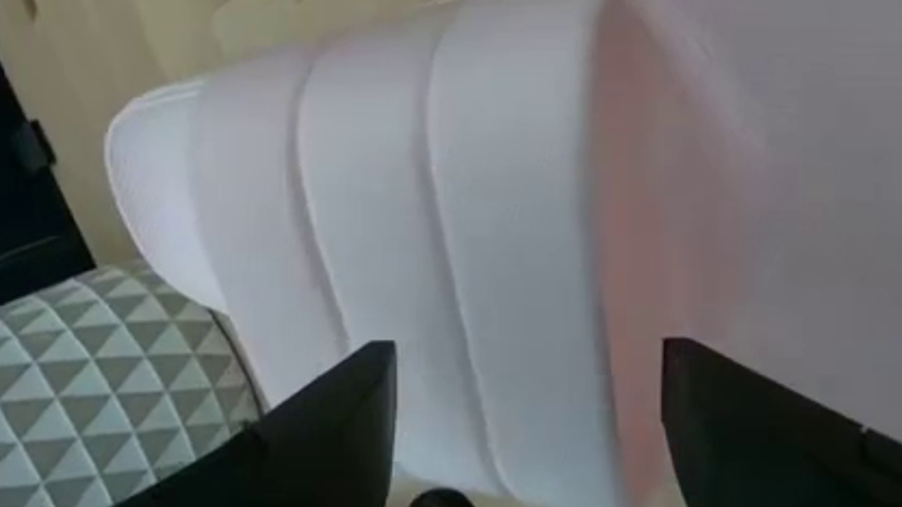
how far left right up down to get on the ribbed pink strap located at (478, 224)
(in millimeters) Reply in plain English.
Adjust 7 millimetres left and 18 millimetres up.
how far in front of the tool tip is the ribbed pink strap located at (478, 224), along the approach
(in millimeters) Reply in plain English.
The ribbed pink strap located at (478, 224) is 16 millimetres ahead.
